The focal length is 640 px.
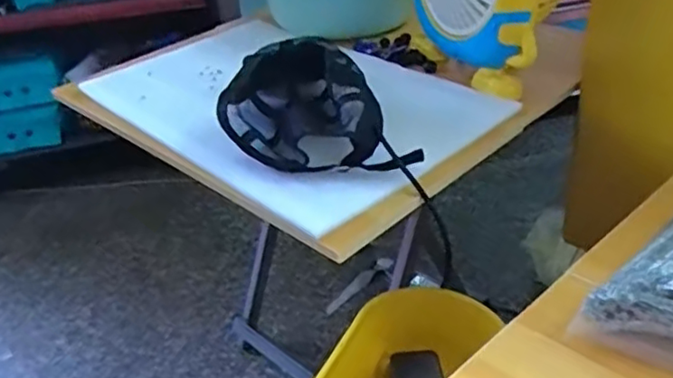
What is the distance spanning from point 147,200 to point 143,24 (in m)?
0.465

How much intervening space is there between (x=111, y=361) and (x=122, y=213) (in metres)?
0.422

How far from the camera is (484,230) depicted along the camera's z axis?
1.425m

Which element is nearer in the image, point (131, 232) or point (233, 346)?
point (233, 346)

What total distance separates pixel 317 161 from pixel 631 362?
34.1 cm

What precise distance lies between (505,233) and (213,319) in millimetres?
672

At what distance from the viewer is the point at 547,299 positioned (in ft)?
1.577

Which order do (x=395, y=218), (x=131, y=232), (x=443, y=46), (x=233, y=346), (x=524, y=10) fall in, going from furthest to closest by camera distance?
1. (x=131, y=232)
2. (x=233, y=346)
3. (x=443, y=46)
4. (x=524, y=10)
5. (x=395, y=218)

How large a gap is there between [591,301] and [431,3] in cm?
49.9

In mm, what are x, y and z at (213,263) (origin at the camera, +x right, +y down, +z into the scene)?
(-266, 161, 1375)

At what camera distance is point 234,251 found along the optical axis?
1.411 meters

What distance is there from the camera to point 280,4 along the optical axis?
103.7 centimetres

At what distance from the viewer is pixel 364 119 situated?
25.05 inches

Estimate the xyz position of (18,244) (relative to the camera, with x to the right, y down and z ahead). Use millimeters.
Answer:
(-712, 125, 1431)

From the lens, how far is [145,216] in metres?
1.468

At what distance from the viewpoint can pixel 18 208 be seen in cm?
155.8

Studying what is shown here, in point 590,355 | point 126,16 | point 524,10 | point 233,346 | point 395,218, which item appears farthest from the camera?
point 126,16

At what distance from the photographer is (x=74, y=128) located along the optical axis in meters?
1.577

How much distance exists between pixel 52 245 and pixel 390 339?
3.187ft

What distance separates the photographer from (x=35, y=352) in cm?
121.3

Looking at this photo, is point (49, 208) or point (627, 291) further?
point (49, 208)

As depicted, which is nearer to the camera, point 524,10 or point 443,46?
point 524,10

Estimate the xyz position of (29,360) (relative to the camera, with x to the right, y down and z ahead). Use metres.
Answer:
(-0.574, 0.321, 1.195)
